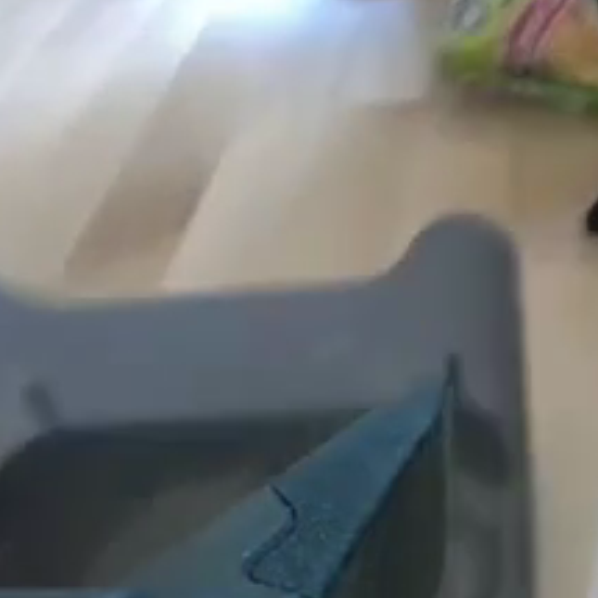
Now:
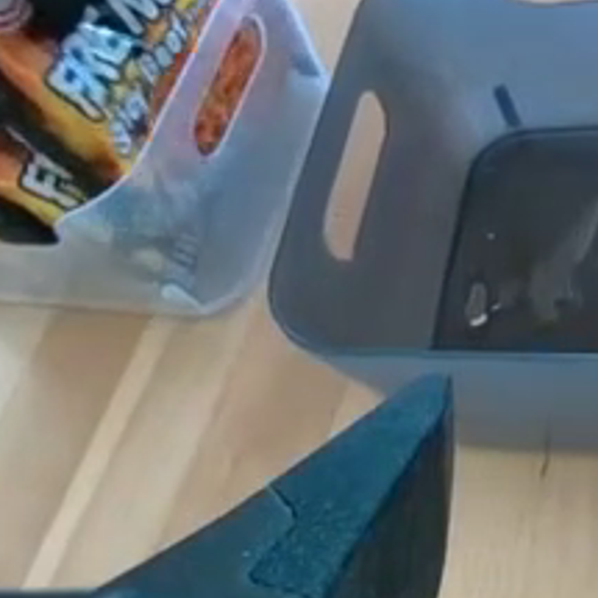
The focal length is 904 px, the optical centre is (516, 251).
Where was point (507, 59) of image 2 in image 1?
[31, 359]
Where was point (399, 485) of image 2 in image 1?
on the gripper
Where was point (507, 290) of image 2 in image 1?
out of view
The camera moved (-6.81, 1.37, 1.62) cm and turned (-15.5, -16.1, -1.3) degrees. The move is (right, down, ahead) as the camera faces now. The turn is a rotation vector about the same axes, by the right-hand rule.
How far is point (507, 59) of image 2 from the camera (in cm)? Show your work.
Match in image 1: (31, 359)
Lens distortion: small
Corrected for the turn = (31, 359) rotated by (15.5, 16.1, 1.3) degrees = (322, 105)
Parallax in x = 322 - 507 = -185 px
Pixels from centre = 322 - 516 = -194 px
Depth = (focal length * move right - pixels from centre * move ahead) / parallax = (904 * (-6.81) - (-194) * 1.62) / (-185) = (-6156.24 - (-314.28)) / (-185) = -5841.96 / (-185) = 31.6 cm
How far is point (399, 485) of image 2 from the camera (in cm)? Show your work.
Match in image 1: it moves with the camera, so can't triangulate
Depth by eye: about 7.7 cm
